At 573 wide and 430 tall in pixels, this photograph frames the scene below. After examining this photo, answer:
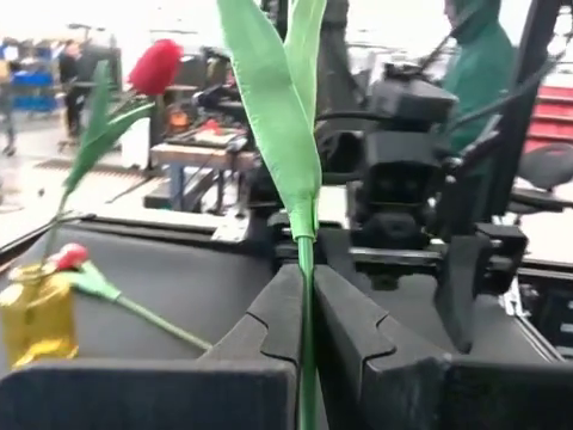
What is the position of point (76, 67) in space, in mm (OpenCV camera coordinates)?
(-2602, -1829, 4680)

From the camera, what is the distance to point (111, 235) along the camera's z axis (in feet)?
2.182

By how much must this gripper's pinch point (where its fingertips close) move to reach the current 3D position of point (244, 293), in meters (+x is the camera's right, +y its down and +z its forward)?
(-0.064, 0.087, 0.416)

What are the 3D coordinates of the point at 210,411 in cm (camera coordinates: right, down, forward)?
(-0.7, 1.8, 3.5)

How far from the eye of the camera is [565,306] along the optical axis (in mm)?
661

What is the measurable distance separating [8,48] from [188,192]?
12.936 ft

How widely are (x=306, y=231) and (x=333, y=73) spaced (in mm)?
357

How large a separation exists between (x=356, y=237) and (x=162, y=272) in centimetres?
36.6

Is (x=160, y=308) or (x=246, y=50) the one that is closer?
(x=246, y=50)

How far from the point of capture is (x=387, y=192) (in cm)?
28.1

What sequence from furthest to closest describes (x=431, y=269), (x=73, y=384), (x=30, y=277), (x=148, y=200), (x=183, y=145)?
(x=148, y=200) → (x=183, y=145) → (x=30, y=277) → (x=431, y=269) → (x=73, y=384)

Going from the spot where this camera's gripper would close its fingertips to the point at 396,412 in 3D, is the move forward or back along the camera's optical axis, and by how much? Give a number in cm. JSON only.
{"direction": "back", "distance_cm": 6.2}

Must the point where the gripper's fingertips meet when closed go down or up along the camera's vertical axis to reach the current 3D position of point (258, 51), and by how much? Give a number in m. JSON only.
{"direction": "up", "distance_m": 0.067}

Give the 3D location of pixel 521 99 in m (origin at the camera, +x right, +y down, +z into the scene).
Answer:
(0.337, -0.166, 0.566)

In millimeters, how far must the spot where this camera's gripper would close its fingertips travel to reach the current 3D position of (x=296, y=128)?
45

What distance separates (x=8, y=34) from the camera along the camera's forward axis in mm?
4192

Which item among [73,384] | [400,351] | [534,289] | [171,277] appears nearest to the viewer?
[73,384]

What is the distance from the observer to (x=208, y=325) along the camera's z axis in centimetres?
44.7

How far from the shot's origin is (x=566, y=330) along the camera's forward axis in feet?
2.193

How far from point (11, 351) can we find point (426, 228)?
1.246 ft

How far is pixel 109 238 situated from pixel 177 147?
1139 millimetres

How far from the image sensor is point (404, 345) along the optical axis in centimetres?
6.3

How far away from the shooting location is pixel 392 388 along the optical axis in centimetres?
5.0

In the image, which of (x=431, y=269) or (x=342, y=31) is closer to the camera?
(x=431, y=269)

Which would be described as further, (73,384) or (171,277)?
(171,277)

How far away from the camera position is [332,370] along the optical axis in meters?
0.077
